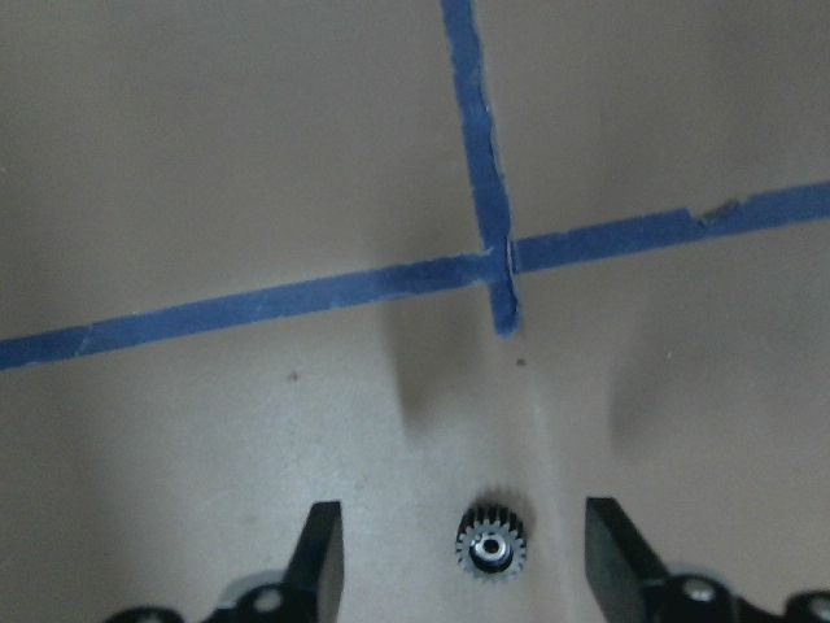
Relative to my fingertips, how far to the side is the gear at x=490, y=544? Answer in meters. 0.011 meters right.
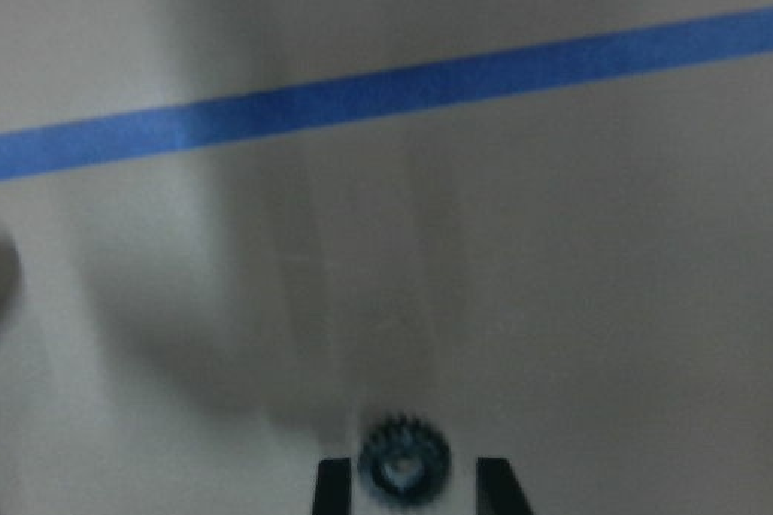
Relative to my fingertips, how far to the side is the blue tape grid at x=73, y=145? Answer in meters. 0.072 meters left.
